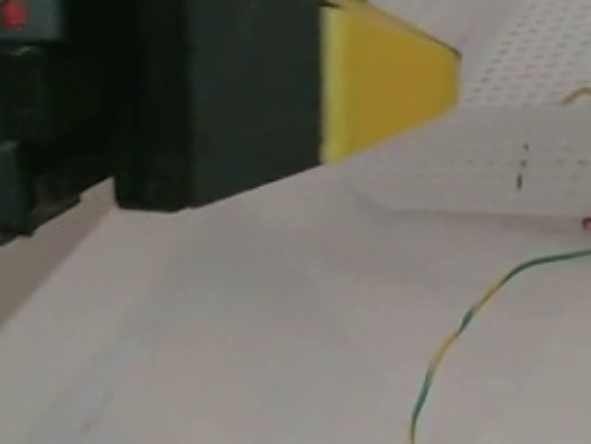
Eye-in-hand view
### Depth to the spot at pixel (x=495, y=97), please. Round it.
57 cm.

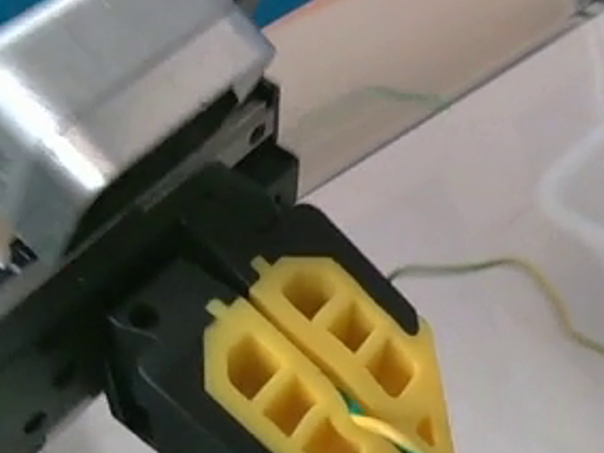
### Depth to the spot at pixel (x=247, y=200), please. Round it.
19 cm.

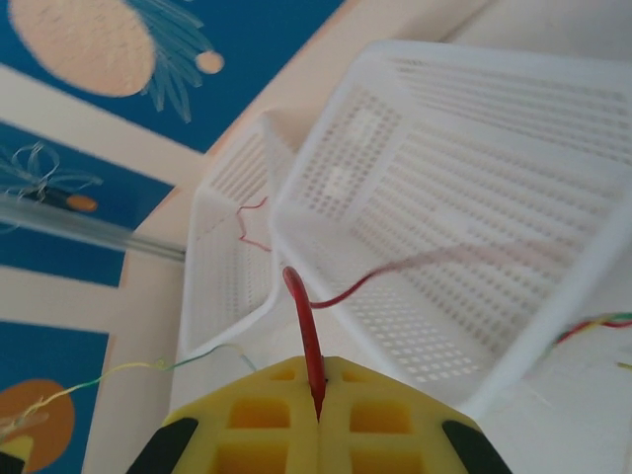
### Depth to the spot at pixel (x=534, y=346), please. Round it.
23 cm.

